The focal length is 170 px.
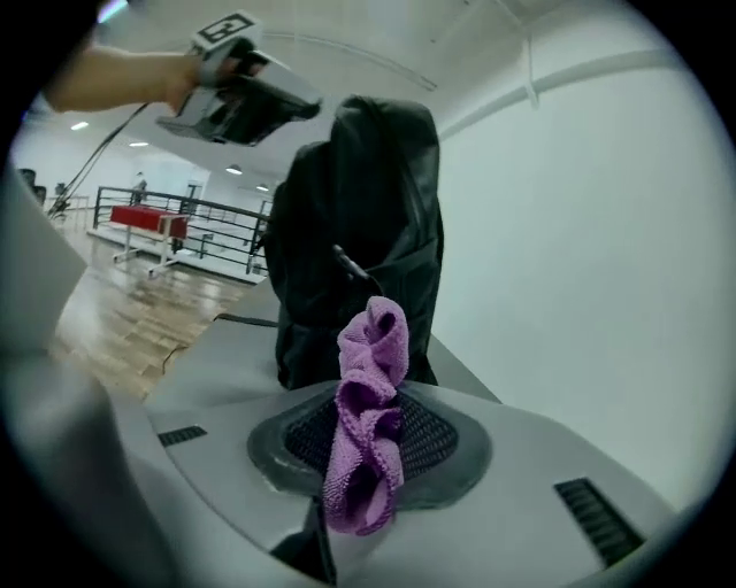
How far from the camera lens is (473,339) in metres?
0.585

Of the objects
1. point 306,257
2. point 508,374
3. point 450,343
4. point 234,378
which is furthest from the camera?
point 450,343

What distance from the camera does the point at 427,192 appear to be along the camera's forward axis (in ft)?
0.532

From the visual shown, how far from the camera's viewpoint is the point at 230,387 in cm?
23.0

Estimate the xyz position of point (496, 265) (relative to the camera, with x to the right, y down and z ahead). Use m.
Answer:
(0.460, -0.110, 0.562)

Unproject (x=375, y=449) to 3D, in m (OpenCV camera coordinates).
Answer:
(0.001, 0.076, 0.069)

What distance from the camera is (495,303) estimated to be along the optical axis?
1.767 feet

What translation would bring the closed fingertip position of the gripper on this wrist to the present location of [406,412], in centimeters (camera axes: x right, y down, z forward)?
(2.5, 0.9, -2.6)

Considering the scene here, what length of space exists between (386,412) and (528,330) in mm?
561

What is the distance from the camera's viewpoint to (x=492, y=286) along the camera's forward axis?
56.0cm

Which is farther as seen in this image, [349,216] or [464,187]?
[464,187]

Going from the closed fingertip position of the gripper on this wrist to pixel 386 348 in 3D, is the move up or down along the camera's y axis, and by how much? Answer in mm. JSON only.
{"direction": "up", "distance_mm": 21}

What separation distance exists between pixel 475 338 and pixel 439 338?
18.6 cm

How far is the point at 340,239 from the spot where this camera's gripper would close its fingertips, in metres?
0.148

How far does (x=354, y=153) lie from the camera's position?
160 millimetres

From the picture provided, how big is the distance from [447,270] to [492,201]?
378mm

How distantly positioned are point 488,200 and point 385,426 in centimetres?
90.1

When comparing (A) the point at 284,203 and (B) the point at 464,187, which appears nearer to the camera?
(A) the point at 284,203

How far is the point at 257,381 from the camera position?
268mm

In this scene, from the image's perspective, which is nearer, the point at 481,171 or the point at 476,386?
the point at 476,386

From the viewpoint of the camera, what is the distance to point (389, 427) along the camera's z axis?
8.0cm

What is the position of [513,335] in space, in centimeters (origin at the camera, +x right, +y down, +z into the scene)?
(43.9, 12.7, 44.7)

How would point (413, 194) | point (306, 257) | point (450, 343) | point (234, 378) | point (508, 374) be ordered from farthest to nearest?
point (450, 343)
point (508, 374)
point (234, 378)
point (306, 257)
point (413, 194)

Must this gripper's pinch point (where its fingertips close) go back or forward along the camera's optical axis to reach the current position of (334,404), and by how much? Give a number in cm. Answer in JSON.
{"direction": "back", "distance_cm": 2.3}

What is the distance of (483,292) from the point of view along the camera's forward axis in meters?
0.594

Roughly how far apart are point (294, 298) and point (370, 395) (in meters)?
0.183

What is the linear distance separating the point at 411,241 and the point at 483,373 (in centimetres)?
57.2
